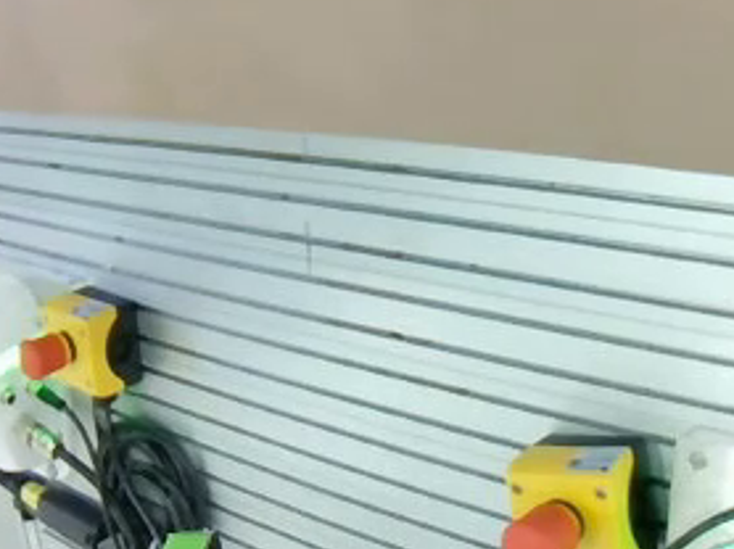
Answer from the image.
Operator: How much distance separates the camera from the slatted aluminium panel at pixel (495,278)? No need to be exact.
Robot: Around 61 cm.
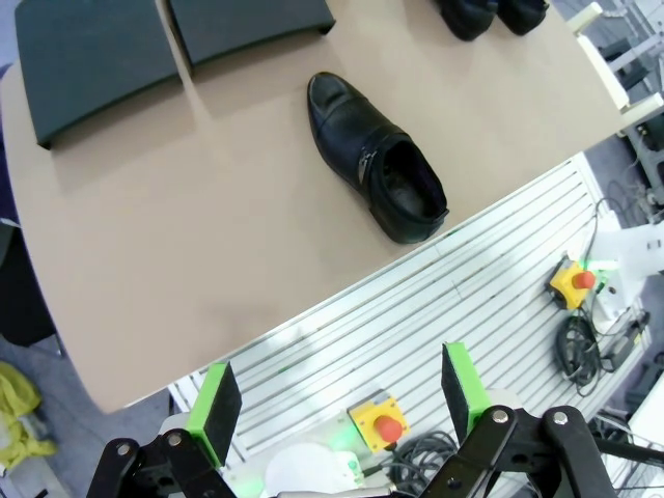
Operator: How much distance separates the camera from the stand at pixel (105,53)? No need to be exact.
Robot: Around 38 cm.
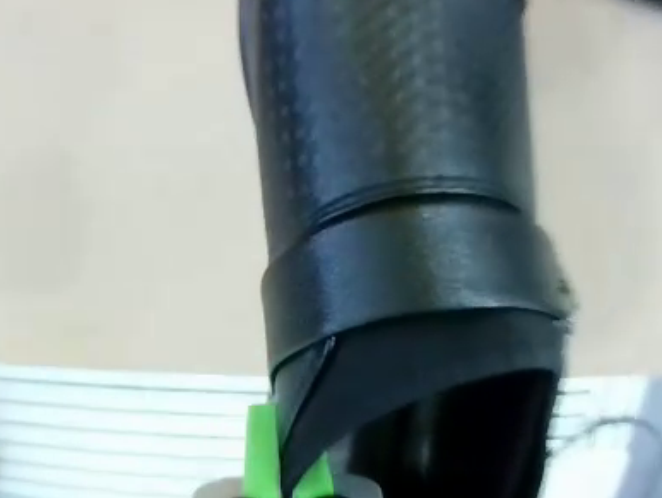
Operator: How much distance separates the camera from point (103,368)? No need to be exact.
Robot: Around 43 cm.
